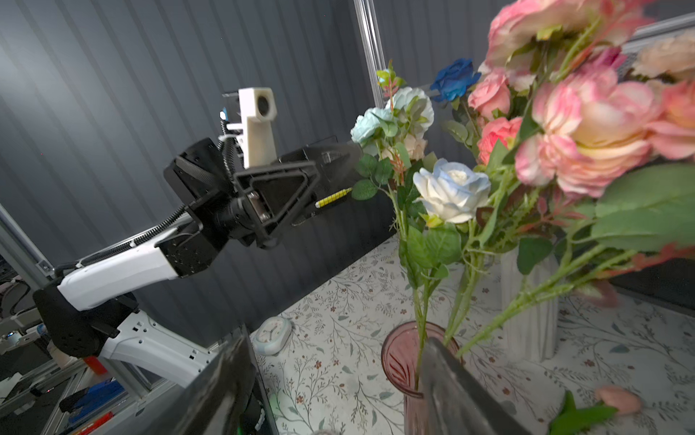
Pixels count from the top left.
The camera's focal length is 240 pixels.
- What's the camera's distance to pixel (530,417), in inches? No need to be exact.
= 15
- Can you tell if pixel (395,21) is closer to the camera than pixel (49,286)?
= nope
- How much distance separates the camera from pixel (529,52), in inches? No need to be exact.
= 7
- How far away from the viewer does pixel (281,210) sit, in inches? No need to be exact.
= 9
- What is the distance between the camera and pixel (225,396), in inches? No need to be exact.
= 3
- Along the viewing direction, how far away is pixel (157,24), in inches? No need to be exact.
= 22
- how far away is pixel (395,21) from pixel (529,52)
(Unit: inches) No need to be exact.
= 28
- Estimate how far pixel (157,24) lies from pixel (530,417) in the physical scene. (Unit: inches) No need to be exact.
= 41
